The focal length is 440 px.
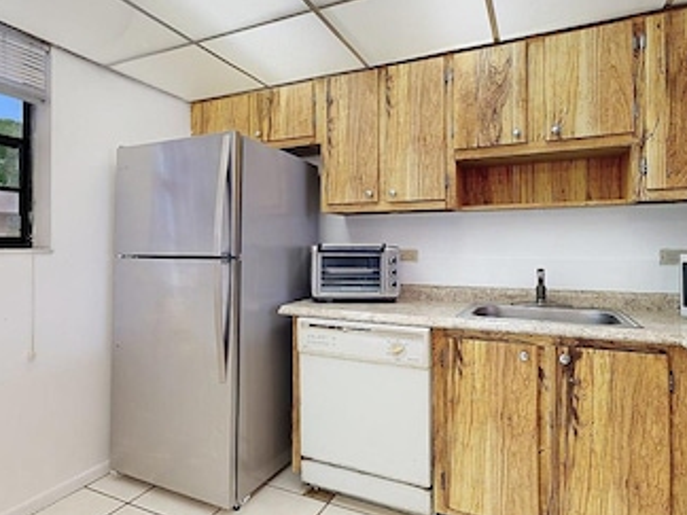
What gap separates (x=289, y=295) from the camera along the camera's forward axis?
246cm

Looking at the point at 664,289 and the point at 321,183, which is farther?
the point at 321,183

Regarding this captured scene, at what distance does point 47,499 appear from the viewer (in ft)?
6.90

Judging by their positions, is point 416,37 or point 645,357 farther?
point 416,37

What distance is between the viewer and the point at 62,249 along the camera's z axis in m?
2.19

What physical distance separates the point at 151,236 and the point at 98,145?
63 cm

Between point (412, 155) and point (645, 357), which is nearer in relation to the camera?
point (645, 357)

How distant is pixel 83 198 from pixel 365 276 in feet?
5.07

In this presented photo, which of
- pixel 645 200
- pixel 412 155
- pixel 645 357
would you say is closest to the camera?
pixel 645 357

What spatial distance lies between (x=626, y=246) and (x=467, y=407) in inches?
46.3

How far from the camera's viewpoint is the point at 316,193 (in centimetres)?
277

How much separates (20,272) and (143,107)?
1162 mm

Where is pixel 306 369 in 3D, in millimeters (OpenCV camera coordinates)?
(-190, 539, 2183)

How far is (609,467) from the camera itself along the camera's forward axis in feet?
5.55

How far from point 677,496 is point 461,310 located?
0.99 metres

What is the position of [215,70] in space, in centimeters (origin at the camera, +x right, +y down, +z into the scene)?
(-71, -103, 237)

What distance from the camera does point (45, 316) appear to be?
2.11 meters

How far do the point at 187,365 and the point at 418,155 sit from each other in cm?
155

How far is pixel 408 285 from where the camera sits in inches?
105

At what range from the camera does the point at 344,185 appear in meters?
2.45

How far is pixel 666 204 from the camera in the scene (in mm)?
2177

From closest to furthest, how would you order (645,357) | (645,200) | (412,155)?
(645,357) < (645,200) < (412,155)

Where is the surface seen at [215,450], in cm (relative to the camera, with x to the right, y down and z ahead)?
(-60, 89, 208)
